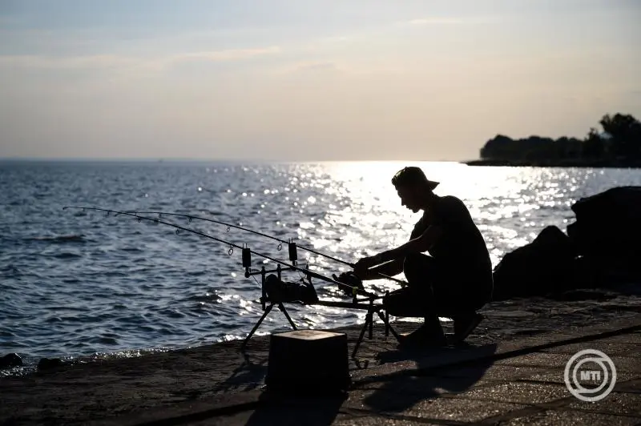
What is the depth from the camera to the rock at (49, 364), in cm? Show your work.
Edge pixels: (37, 364), (65, 362)
Physical size across the line of sight ≈ 25.0 cm
Size in pixels = √((65 - 37)² + (364 - 362)²) = 28 px
Focal length ≈ 930 px
Distance = focal length × physical size / size in pixels = 930 × 25.0 / 28 = 830.4 cm
